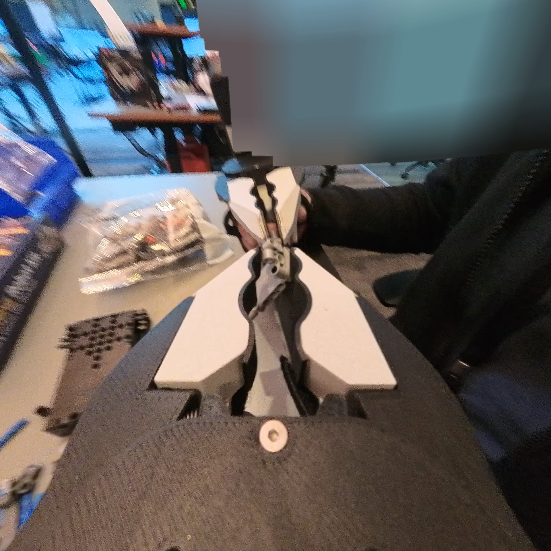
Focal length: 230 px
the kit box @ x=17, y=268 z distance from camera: 268 millimetres
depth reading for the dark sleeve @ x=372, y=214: 347 millimetres
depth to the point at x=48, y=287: 307 millimetres
